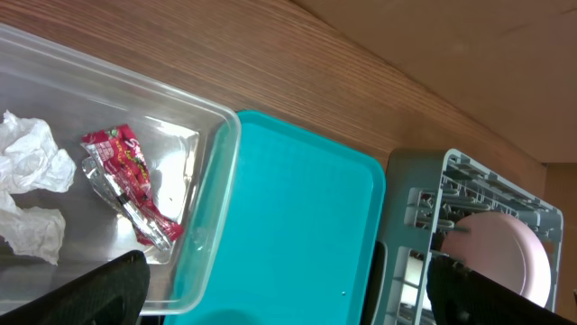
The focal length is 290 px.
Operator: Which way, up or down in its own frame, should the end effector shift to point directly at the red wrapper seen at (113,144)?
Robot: down
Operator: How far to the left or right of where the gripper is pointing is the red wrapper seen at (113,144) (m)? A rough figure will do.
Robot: left: 0.17
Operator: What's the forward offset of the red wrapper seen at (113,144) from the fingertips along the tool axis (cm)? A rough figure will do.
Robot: 19
